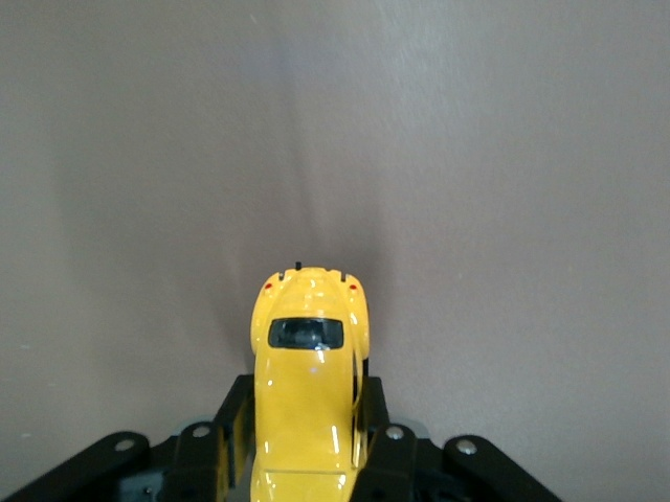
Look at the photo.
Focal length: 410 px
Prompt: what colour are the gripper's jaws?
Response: mostly black

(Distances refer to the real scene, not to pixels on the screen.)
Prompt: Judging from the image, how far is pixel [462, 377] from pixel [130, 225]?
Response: approximately 16.4 cm

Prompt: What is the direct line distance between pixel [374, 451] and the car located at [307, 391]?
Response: approximately 4.2 cm

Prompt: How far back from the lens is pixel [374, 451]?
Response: approximately 10.7 cm

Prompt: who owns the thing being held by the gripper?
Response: i can't tell who owns it from the photo.

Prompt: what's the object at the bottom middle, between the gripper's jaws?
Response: it's a toy car.

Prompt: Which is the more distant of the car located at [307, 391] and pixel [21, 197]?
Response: pixel [21, 197]

